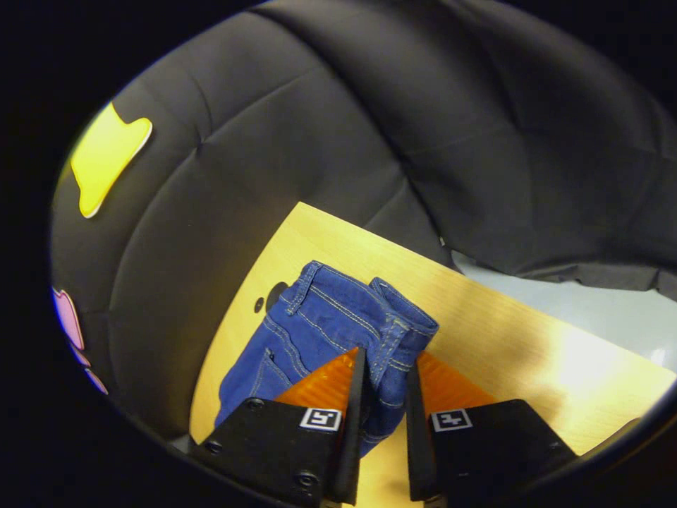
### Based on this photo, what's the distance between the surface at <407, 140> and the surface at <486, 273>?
Somewhere around 0.605m.

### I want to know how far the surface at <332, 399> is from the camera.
Its depth is about 0.076m.

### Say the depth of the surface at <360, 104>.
Depth: 0.353m.

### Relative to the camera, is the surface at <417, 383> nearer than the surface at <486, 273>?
yes

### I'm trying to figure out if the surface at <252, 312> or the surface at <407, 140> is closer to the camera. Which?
Pretty sure it's the surface at <252, 312>.

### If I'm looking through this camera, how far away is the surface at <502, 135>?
I'd say 0.254m.

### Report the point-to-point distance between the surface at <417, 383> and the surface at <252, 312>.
Approximately 0.293m.

